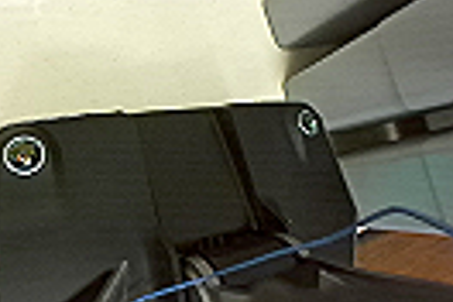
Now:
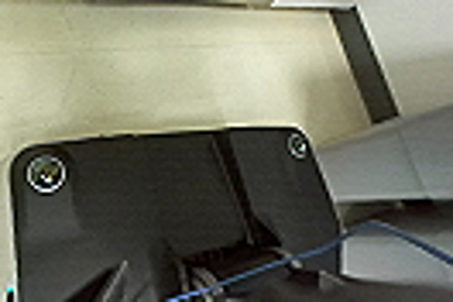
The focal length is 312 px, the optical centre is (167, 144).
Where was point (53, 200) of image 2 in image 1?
[32, 184]
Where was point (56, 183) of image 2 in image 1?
[35, 165]
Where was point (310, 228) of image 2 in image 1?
[321, 212]
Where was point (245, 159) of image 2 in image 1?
[249, 138]
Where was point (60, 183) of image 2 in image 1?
[39, 165]
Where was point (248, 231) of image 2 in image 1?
[252, 216]
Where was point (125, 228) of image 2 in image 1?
[113, 214]
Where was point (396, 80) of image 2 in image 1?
hidden
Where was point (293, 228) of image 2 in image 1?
[302, 212]
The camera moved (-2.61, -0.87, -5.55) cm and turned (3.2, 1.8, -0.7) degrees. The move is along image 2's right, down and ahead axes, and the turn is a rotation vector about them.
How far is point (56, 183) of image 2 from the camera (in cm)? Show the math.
Same point in image 1: (35, 165)
Lens distortion: small
Corrected for the turn = (35, 165) rotated by (-3.2, -1.8, 0.7) degrees = (22, 181)
Shift in x = 22 - 56 = -34 px
Pixels from centre = 22 - 167 = -145 px
Depth = (focal length × move right - pixels from centre × move ahead) / shift = (312 × (-2.61) - (-145) × (-5.55)) / (-34) = (-814.32 - 804.75) / (-34) = -1619.07 / (-34) = 47.6 cm
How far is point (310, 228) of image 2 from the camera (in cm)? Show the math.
Same point in image 1: (321, 212)
Lens distortion: small
Corrected for the turn = (321, 212) rotated by (-3.2, -1.8, 0.7) degrees = (310, 231)
Shift in y = 231 - 228 = 3 px, too small to triangulate
Estimated depth ≈ 65.1 cm
